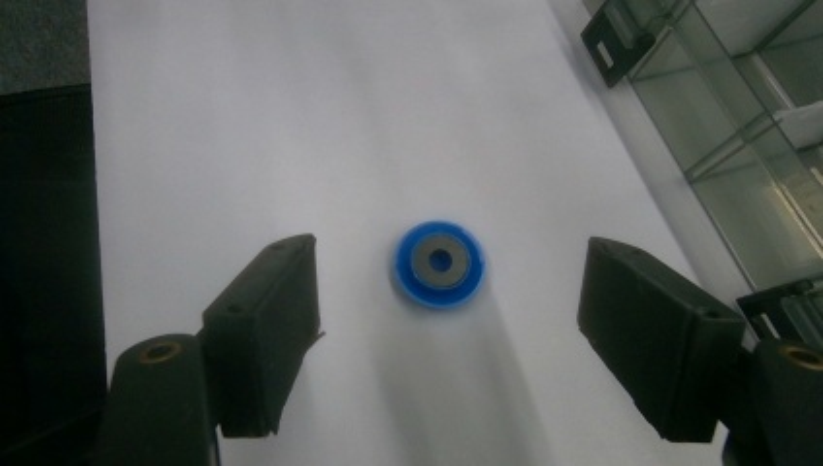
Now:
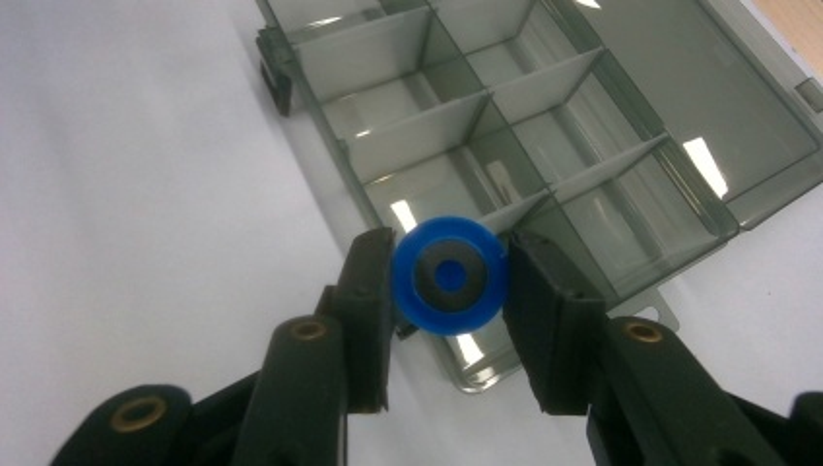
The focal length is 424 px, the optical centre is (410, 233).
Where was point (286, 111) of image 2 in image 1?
[613, 82]
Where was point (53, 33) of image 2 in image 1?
out of view
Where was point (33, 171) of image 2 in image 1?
[336, 112]
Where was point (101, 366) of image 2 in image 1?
[415, 347]
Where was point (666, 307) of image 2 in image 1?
out of view
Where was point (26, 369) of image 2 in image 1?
[334, 336]
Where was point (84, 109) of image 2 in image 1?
[385, 52]
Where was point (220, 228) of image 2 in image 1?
[540, 204]
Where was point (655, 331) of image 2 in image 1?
on the gripper
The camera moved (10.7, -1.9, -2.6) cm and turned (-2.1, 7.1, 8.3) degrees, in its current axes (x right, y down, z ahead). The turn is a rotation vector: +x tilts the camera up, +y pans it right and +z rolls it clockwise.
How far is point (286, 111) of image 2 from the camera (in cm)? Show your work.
Same point in image 1: (613, 82)
Lens distortion: small
Without the rotation = (613, 82) rotated by (2.1, -7.1, -8.3) degrees = (531, 48)
Disparity in x = 531 - 286 = 245 px
Pixels from centre = 531 - 410 = 121 px
Depth = (focal length * move right - pixels from centre * move ahead) / disparity = (424 * 10.7 - 121 * (-2.6)) / 245 = (4536.8 - (-314.6)) / 245 = 4851.4 / 245 = 19.8 cm
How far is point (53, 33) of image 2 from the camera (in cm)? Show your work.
Same point in image 1: out of view, so can't triangulate
Depth by eye ≈ 20.1 cm
